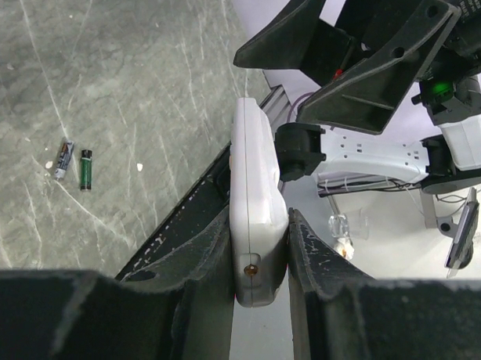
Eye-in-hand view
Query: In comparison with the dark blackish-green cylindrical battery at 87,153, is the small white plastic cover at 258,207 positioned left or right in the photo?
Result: Right.
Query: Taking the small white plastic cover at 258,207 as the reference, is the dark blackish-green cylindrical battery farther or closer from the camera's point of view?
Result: Farther.
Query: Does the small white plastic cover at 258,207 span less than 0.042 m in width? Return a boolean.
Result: True
